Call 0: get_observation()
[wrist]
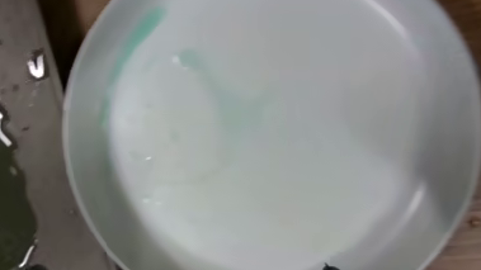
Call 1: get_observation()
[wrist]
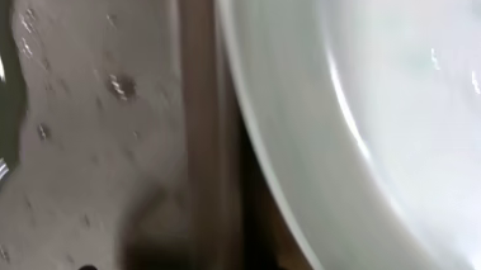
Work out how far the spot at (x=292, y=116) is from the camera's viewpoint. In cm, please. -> 8.1
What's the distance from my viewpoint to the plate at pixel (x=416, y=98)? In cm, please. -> 7.7
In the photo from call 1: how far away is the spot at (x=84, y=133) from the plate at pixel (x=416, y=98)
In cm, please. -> 6.9
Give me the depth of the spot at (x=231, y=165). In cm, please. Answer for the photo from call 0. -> 22.0
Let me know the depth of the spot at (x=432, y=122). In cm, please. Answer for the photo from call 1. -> 7.8
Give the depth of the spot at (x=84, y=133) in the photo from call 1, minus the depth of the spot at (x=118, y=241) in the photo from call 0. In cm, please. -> -11.7
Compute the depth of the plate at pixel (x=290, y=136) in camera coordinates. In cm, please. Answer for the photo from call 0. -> 21.5
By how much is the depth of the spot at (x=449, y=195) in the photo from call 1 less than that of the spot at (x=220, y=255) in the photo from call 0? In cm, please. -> 15.1
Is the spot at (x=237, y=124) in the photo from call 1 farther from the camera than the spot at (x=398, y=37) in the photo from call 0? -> No
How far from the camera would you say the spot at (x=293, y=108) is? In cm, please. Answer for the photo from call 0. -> 21.2
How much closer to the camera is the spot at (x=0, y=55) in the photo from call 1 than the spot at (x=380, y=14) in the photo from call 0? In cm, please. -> 11.0
